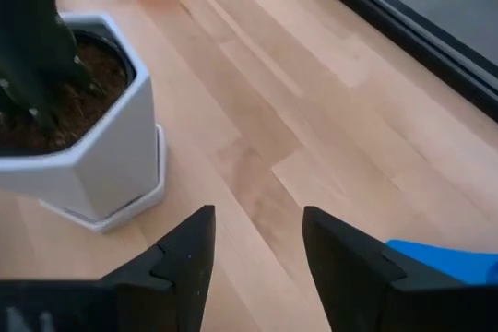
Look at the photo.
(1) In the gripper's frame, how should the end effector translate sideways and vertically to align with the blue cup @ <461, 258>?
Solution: You'd move 6.9 inches to the right and 4.0 inches down.
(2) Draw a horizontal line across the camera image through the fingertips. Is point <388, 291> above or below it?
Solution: In the camera image, point <388, 291> is below the fingertips.
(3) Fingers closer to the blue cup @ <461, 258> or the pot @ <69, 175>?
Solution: The pot is the nearer one.
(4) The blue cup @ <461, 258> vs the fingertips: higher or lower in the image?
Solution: In the image, the blue cup @ <461, 258> appears lower than the fingertips.
